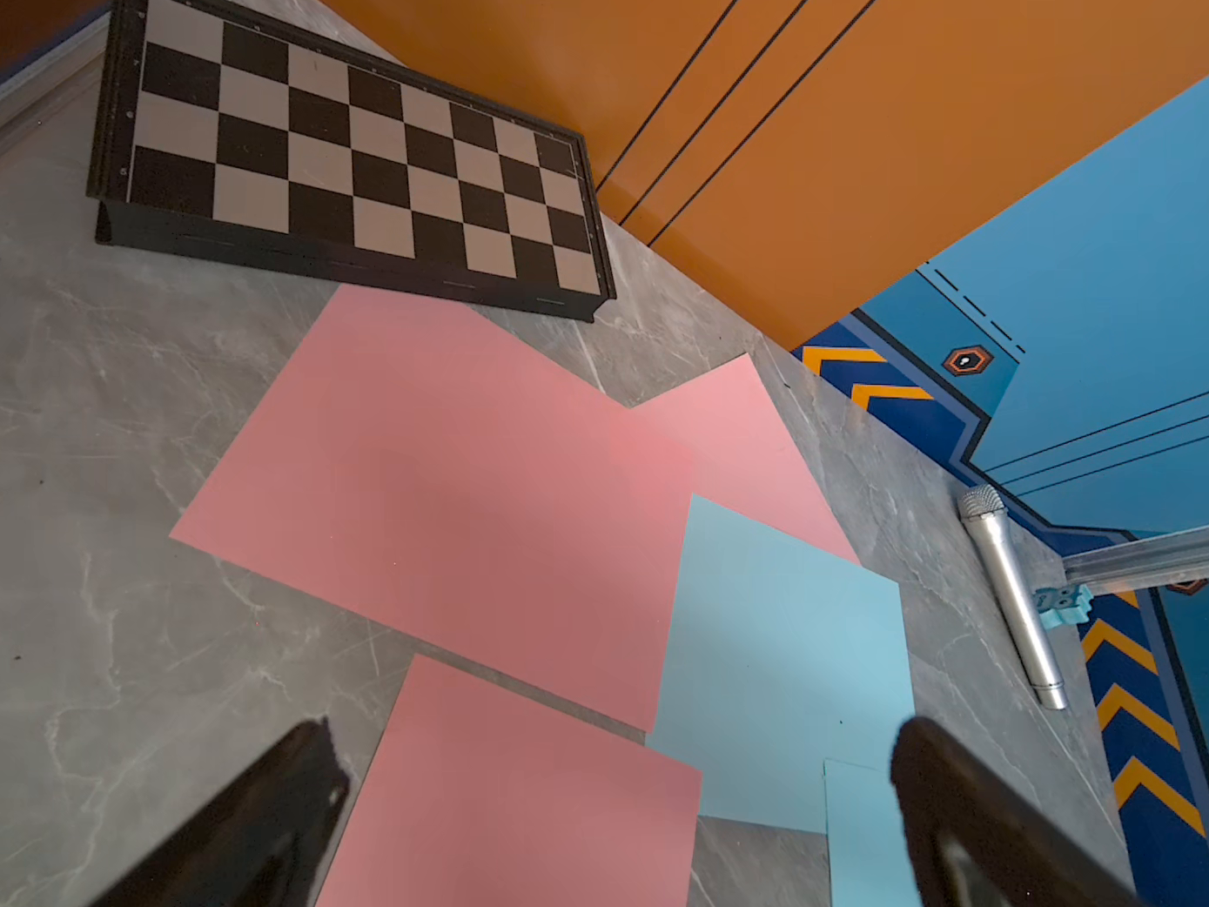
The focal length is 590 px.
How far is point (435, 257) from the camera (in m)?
0.381
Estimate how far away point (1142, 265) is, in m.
0.506
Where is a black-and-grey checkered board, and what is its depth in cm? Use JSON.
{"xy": [280, 140], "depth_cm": 35.0}
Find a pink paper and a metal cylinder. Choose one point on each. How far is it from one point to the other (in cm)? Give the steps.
Pink paper: at (431, 481), depth ≈ 36.4 cm
Metal cylinder: at (982, 510), depth ≈ 68.1 cm
Gap in the image plane ≈ 54.4 cm
Depth gap = 68.1 − 36.4 = 31.7 cm
Total distance = √(gap in the image plane² + depth gap²) = √(54.4² + 31.7²) = 63.0 cm
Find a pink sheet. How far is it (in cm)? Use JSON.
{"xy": [518, 836], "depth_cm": 31.8}
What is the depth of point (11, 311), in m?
0.281
